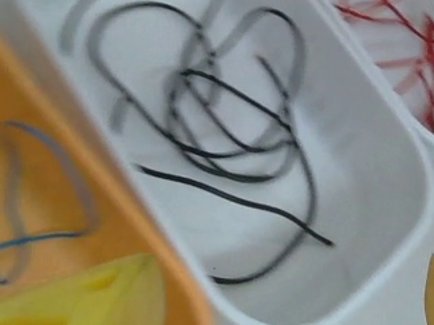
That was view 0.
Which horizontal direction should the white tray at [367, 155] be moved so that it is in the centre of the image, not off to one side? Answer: left
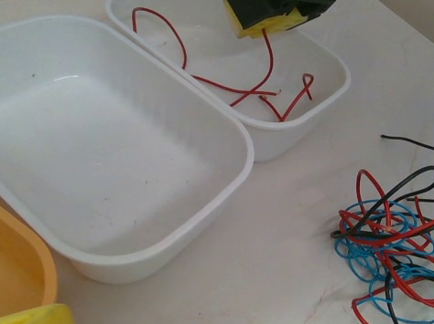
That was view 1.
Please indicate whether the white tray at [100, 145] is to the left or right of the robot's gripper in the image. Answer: left
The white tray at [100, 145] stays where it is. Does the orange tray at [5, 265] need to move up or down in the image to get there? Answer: up
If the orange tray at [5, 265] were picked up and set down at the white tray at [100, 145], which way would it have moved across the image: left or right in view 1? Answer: right
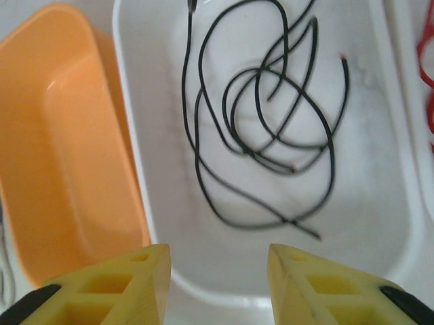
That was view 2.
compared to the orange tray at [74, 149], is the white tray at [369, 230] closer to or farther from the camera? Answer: closer
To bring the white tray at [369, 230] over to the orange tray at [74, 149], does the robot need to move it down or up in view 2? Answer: up
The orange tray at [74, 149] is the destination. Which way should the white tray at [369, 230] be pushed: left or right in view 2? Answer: left
